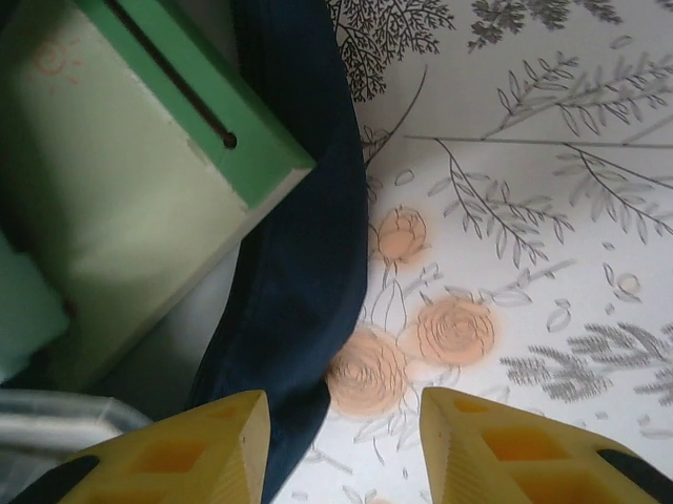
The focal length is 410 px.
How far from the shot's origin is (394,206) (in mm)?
142

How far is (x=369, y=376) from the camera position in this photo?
158 millimetres

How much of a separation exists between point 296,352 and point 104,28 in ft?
0.363

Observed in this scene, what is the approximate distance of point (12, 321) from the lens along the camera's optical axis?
12.0 cm

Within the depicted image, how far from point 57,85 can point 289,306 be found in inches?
3.76

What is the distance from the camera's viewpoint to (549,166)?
12.7cm

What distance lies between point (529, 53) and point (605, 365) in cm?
10.4

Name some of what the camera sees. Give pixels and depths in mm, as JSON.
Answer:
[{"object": "green box", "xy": [158, 158], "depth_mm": 114}]

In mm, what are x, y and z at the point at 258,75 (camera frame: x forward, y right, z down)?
(129, -26, -56)

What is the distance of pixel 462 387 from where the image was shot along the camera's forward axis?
150mm

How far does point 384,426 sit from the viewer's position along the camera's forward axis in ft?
0.530

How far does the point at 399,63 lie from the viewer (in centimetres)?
13.2

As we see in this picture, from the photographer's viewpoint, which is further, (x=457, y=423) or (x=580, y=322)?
(x=580, y=322)

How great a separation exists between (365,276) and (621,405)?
9.7 centimetres

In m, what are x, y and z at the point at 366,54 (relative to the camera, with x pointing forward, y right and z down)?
(0.133, 0.009, -0.065)

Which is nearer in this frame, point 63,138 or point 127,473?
point 127,473

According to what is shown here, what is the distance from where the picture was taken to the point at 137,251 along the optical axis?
0.406 ft

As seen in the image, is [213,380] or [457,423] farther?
[213,380]
